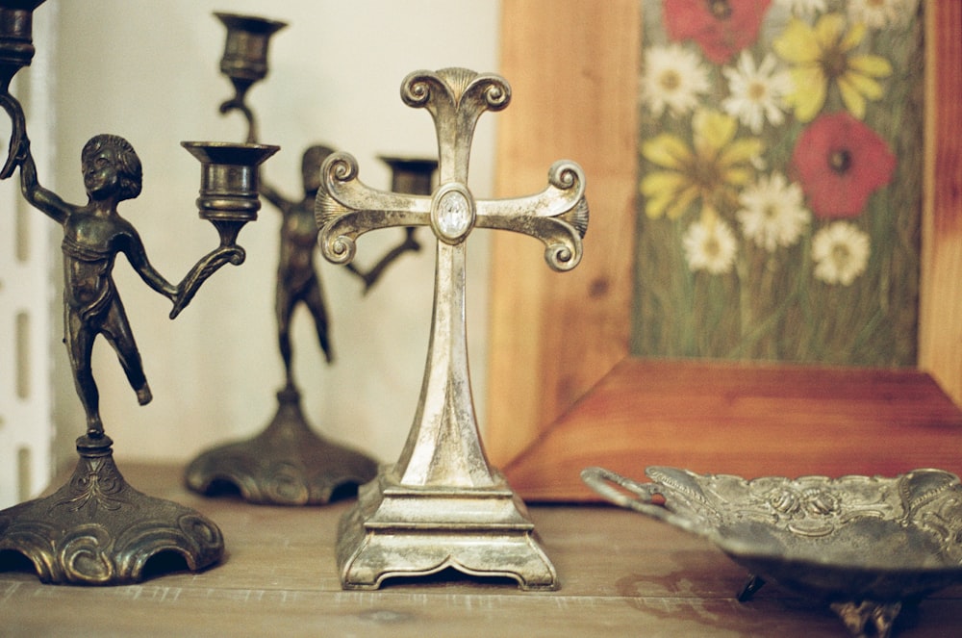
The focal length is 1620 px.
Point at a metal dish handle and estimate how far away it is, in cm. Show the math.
Pixel: (628, 501)
Edges: (582, 470), (697, 530)
Size in pixels = √((697 - 582)² + (530 - 470)²) = 130 px
Physical size ≈ 4.7 cm
Distance from the camera = focal length · physical size / size in pixels = 1620 · 4.7 / 130 = 58.6 cm
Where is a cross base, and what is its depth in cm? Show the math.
Pixel: (439, 534)
Edges: (339, 530), (537, 540)
Size in pixels = √((537 - 339)² + (540 - 530)²) = 198 px
Physical size ≈ 7.8 cm
Distance from the camera = focal length · physical size / size in pixels = 1620 · 7.8 / 198 = 63.8 cm
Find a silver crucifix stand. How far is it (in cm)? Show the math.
Pixel: (446, 430)
Edges: (439, 569), (458, 68)
Size in pixels = √((458 - 439)² + (569 - 68)²) = 501 px
Physical size ≈ 20.1 cm
Distance from the camera = focal length · physical size / size in pixels = 1620 · 20.1 / 501 = 65.0 cm
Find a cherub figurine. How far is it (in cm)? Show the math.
Pixel: (96, 262)
Edges: (90, 140), (102, 435)
Size in pixels = √((102 - 90)² + (435 - 140)²) = 295 px
Physical size ≈ 11.5 cm
Distance from the camera = focal length · physical size / size in pixels = 1620 · 11.5 / 295 = 63.2 cm
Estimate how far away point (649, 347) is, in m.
0.771
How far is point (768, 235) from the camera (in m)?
0.770
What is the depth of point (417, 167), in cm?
75.2
